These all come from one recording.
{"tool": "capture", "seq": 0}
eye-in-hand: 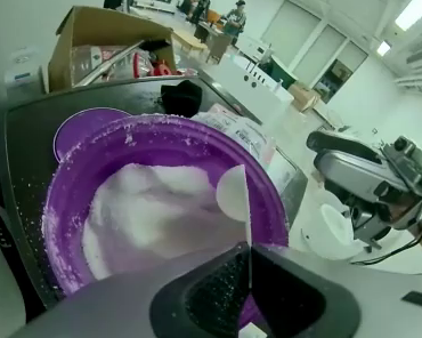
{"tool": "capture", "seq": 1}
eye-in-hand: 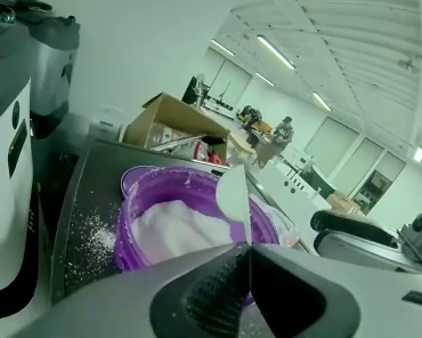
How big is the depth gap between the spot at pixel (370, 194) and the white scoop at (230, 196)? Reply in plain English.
About 350.6 cm further away.
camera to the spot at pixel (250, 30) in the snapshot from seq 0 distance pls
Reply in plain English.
About 442.3 cm from the camera.
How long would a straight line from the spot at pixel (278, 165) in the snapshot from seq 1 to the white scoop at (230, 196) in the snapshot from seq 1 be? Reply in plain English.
It's about 345.1 cm.
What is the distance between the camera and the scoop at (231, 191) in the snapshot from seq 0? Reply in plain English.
Maybe 13.2 cm.
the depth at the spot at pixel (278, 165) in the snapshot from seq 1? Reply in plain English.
Close to 330.7 cm.
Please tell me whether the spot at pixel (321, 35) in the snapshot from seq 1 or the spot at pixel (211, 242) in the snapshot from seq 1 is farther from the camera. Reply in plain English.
the spot at pixel (321, 35) in the snapshot from seq 1
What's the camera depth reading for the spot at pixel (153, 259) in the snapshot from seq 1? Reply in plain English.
Close to 17.0 cm.
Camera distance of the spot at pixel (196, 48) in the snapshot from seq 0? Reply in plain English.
That's 312.1 cm.
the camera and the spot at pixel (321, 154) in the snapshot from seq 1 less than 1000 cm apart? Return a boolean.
True
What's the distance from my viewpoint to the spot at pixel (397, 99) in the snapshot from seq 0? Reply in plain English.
Estimated at 272.2 cm.
